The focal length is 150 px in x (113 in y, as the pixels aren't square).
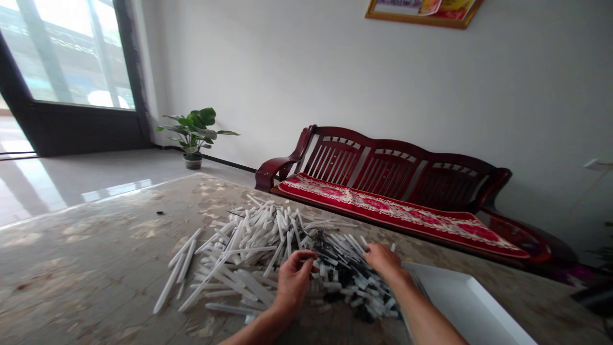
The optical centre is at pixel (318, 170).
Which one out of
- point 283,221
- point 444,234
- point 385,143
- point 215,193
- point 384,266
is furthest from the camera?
point 385,143

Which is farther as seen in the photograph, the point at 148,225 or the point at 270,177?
the point at 270,177

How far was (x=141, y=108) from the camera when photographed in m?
1.711

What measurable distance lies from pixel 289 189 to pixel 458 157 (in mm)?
1458

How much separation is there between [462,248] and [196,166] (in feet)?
7.877

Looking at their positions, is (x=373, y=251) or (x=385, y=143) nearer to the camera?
(x=373, y=251)

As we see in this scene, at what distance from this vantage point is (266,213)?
53.0 cm

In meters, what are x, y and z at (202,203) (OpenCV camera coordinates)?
(-0.424, 0.160, 0.550)

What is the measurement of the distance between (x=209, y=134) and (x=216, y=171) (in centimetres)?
65.9

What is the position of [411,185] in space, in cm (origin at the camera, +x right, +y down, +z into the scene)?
(83.9, 17.9, 135.4)

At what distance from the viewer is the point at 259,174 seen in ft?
3.152

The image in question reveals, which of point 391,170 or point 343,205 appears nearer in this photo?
point 343,205

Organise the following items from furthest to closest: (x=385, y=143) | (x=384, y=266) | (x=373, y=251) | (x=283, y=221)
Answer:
(x=385, y=143)
(x=283, y=221)
(x=373, y=251)
(x=384, y=266)

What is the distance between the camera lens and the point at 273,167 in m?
0.966

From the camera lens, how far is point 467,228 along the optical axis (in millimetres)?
1125

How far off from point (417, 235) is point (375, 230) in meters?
0.447

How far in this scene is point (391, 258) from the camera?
0.379 m

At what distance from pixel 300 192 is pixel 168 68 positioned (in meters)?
2.224

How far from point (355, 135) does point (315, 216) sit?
1.063 metres

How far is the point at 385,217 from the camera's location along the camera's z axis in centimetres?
93.0

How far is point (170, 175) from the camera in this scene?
1725 mm

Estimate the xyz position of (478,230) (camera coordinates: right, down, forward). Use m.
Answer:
(1.191, 0.588, 1.117)

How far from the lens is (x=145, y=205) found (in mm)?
492
